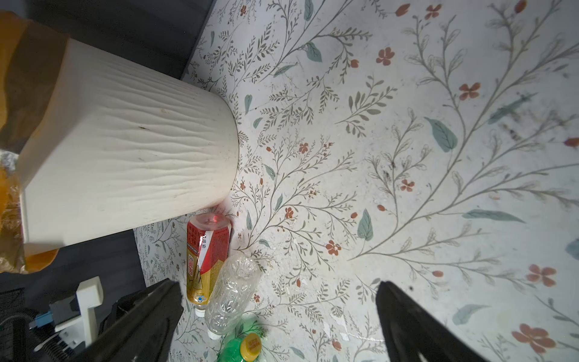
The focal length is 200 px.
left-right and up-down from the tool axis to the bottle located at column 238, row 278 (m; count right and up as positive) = (-0.059, -0.180)
